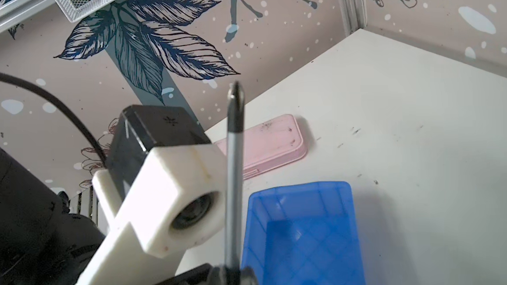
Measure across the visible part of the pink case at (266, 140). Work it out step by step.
Physical size ≈ 8.5 cm
Opposite edges: (260, 124), (276, 167)
Size in the image = √((276 - 260)² + (167 - 124)²) = 46 px
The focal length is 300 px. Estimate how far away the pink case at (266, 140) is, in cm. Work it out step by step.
Depth = focal length × physical size / size in the image = 300 × 8.5 / 46 = 55.4 cm
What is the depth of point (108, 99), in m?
0.633
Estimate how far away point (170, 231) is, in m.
0.100
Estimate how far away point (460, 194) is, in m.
0.361
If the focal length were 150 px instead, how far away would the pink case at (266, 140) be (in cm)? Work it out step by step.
Depth = focal length × physical size / size in the image = 150 × 8.5 / 46 = 27.7 cm
